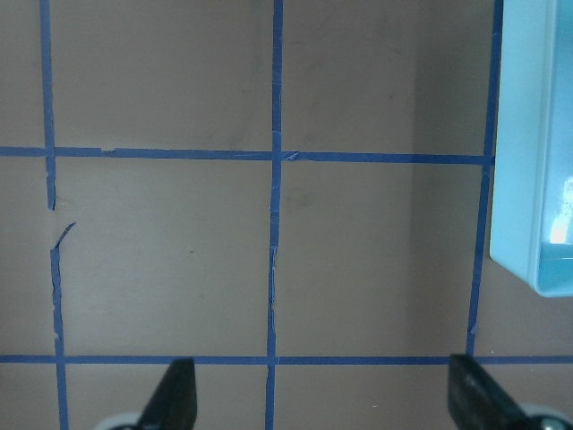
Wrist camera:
Using the camera on the wrist, should the hand be nudged up or down to point right at the teal bin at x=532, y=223? Use a full sentence.
Answer:
In the wrist camera frame, the gripper points at the teal bin by going up.
Is the teal bin on the left or right of the gripper as seen in the photo? Use a full sentence.
Answer:
To reach the teal bin, the hand has to go right.
How much further along its pointing direction must the tool tip go to reach the level of the teal bin in centimetres? Use a full sentence.
Answer:
Looking down the gripper's axis, the fingertips are behind the teal bin by 24.4 centimetres.
